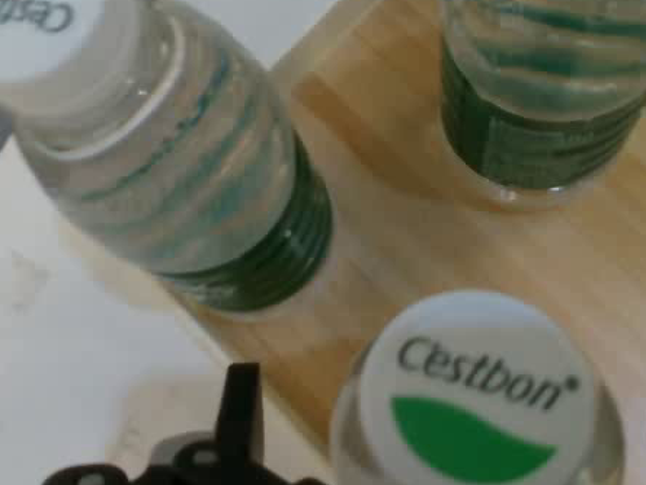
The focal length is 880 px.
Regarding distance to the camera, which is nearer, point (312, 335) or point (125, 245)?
point (125, 245)

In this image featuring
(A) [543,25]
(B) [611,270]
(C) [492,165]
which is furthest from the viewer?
(B) [611,270]

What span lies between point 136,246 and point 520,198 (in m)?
0.14

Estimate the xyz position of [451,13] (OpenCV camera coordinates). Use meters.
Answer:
(0.031, -0.055, 0.212)

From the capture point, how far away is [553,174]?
26.8 cm

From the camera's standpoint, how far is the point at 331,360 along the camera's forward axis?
0.32 metres

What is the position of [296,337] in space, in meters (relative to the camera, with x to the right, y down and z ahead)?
(-0.010, 0.035, 0.322)

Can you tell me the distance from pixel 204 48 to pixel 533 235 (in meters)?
0.17

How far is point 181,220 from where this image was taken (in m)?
0.20

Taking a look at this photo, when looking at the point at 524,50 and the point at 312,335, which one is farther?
the point at 312,335

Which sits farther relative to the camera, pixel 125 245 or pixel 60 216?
pixel 60 216

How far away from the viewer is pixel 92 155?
175 mm

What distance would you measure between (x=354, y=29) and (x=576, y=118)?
0.459 feet

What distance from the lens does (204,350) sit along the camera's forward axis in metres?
0.32

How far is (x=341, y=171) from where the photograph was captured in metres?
0.33

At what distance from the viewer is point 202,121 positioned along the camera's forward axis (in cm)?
18.4

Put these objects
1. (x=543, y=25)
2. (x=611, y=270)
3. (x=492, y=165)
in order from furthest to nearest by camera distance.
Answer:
(x=611, y=270)
(x=492, y=165)
(x=543, y=25)

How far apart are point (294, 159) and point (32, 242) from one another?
156 millimetres

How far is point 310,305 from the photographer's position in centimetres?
32.3

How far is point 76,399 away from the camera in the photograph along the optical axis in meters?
0.33

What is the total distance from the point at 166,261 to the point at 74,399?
0.13m

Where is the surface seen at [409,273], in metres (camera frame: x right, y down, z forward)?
(0.031, 0.011, 0.319)

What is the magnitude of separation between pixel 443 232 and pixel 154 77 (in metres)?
0.17
